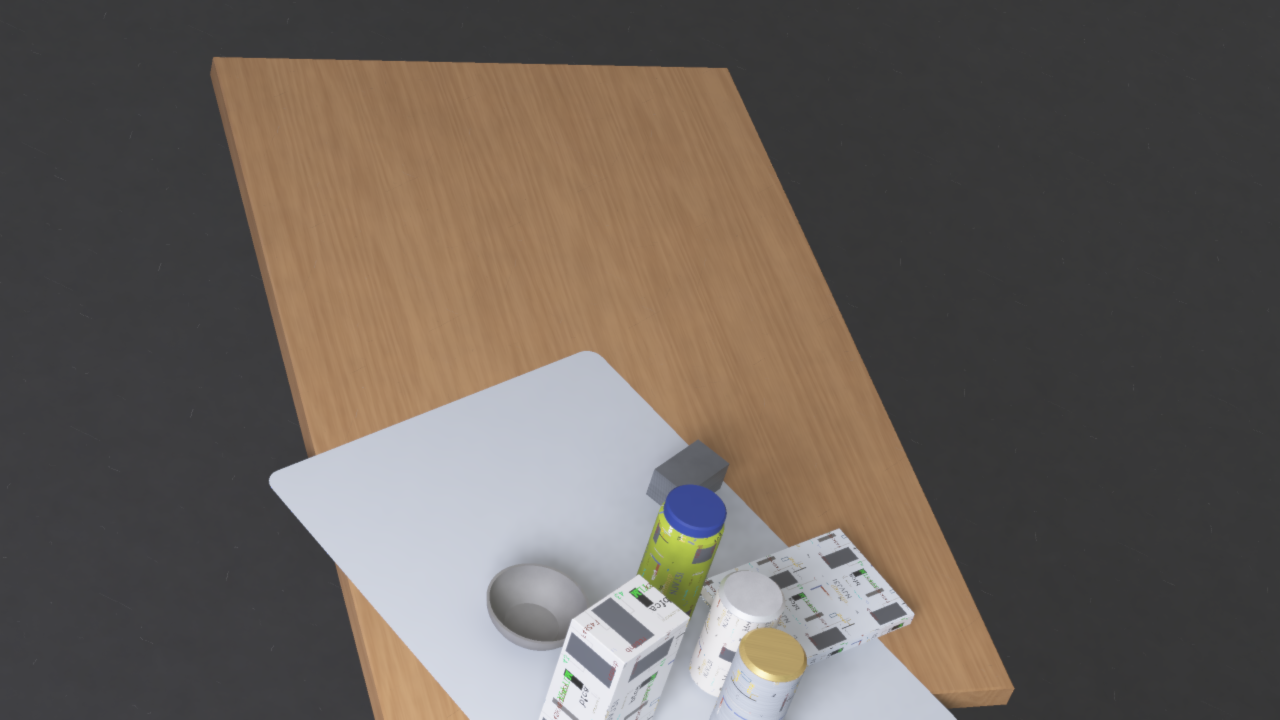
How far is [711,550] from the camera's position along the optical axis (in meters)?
2.575

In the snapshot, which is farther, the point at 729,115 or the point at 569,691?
the point at 729,115

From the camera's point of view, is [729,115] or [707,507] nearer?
[707,507]

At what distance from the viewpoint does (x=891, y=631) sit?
8.931 feet

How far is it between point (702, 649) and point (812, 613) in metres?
0.163

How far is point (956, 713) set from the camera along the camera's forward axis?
391.8 cm

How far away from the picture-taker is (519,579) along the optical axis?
2623 millimetres

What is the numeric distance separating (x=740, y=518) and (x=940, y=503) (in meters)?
1.499

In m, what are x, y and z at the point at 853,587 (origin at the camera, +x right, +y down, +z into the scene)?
(0.219, 0.233, 2.734)

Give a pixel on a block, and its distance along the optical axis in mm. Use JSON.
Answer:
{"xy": [688, 471], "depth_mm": 2767}

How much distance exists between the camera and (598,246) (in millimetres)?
3059

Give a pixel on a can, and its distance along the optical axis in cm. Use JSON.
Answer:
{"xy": [731, 622], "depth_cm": 253.0}

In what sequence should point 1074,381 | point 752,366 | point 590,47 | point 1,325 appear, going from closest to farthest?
1. point 752,366
2. point 1,325
3. point 1074,381
4. point 590,47

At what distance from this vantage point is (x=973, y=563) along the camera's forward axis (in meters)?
4.158

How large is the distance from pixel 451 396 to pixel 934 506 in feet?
5.159

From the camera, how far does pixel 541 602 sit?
262.8cm

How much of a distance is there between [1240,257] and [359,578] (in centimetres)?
272.8

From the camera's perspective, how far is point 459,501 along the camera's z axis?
2711 millimetres

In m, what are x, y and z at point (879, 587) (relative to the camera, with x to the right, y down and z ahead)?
(0.246, 0.234, 2.743)
